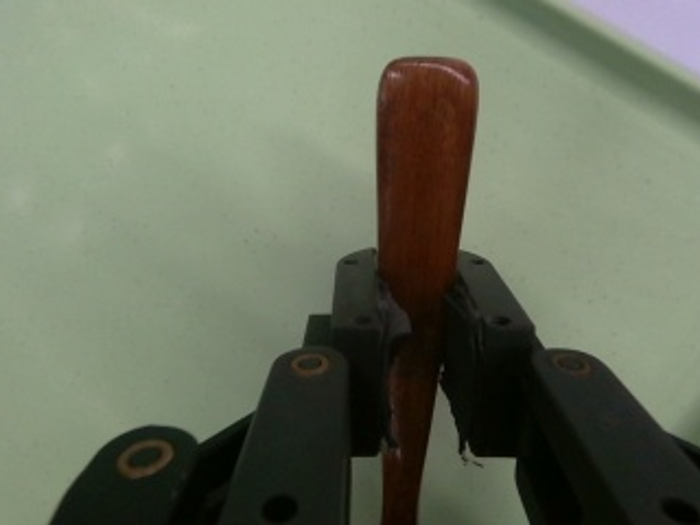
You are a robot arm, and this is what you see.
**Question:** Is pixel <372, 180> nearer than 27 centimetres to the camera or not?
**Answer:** yes

